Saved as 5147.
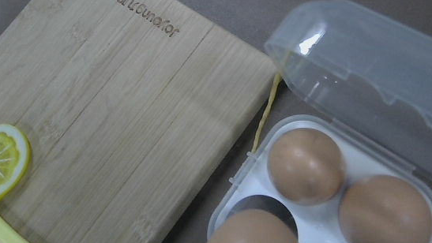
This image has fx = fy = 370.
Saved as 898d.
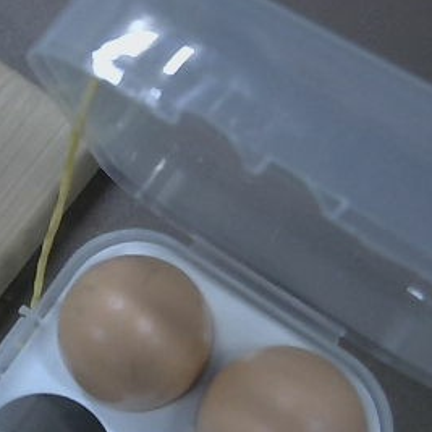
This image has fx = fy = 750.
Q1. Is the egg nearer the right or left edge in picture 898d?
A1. left

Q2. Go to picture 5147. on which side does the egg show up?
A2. right

